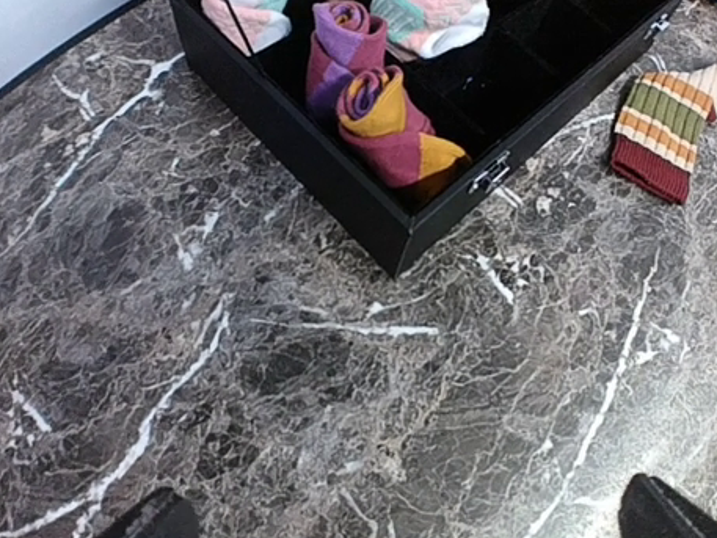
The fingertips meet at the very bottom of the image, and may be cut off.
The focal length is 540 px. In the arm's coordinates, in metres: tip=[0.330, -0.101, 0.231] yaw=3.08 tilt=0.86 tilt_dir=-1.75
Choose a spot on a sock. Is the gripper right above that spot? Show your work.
Sock: pixel (433, 11)
Going straight down, the gripper lands at: (357, 486)
Offset right in the picture ≈ 0.038 m
Offset up in the picture ≈ 0.279 m
Picture right, in the arm's axes = (cos(yaw), sin(yaw)) = (cos(3.08), sin(3.08)) = (-0.998, 0.062)
Picture up, in the arm's axes = (-sin(yaw), cos(yaw)) = (-0.062, -0.998)
Move = offset right · picture right + offset up · picture up = 0.038 · (-0.998, 0.062) + 0.279 · (-0.062, -0.998) = (-0.055, -0.276) m
New position = tip + move = (0.330, -0.101) + (-0.055, -0.276) = (0.275, -0.377) m
Distance to move = √((-0.055)² + (-0.276)²) = 0.281 m
Lined up (within 0.02 m)? 0.281 ≥ 0.02, so no
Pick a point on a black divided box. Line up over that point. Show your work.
Black divided box: pixel (579, 8)
Going straight down, the gripper lands at: (357, 486)
Offset right in the picture ≈ 0.165 m
Offset up in the picture ≈ 0.341 m
Picture right, in the arm's axes = (cos(yaw), sin(yaw)) = (cos(3.08), sin(3.08)) = (-0.998, 0.062)
Picture up, in the arm's axes = (-sin(yaw), cos(yaw)) = (-0.062, -0.998)
Move = offset right · picture right + offset up · picture up = 0.165 · (-0.998, 0.062) + 0.341 · (-0.062, -0.998) = (-0.186, -0.330) m
New position = tip + move = (0.330, -0.101) + (-0.186, -0.330) = (0.144, -0.431) m
Distance to move = √((-0.186)² + (-0.330)²) = 0.379 m
Already lined up (within 0.02 m)? 0.379 ≥ 0.02, so no
